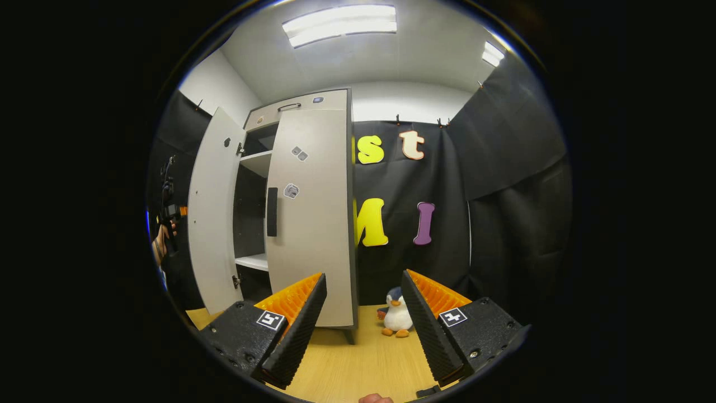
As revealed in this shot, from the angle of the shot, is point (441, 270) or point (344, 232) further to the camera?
point (441, 270)

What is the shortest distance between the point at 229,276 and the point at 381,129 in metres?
1.28

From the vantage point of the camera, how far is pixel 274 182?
47.6 centimetres

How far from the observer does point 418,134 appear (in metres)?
1.04

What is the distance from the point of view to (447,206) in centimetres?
100.9

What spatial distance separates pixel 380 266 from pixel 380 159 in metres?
0.75

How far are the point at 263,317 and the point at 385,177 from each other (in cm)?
102.8

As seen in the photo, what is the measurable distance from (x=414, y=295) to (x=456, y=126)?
1441mm

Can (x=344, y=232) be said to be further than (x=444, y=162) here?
No

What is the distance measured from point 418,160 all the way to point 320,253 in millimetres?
919

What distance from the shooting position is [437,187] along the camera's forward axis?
1.02 m

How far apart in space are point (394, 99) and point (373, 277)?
1586 mm

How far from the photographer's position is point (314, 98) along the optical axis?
1.626 feet

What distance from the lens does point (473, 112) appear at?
0.74 m

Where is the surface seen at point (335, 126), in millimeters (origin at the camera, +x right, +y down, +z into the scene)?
(-78, -338, 494)

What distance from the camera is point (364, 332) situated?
585 millimetres

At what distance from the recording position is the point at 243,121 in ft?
1.66

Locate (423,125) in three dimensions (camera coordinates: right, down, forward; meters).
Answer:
(0.498, -0.773, 1.038)

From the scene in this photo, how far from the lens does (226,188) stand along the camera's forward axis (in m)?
0.49

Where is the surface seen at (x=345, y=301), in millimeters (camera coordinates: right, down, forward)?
(-39, 309, 463)
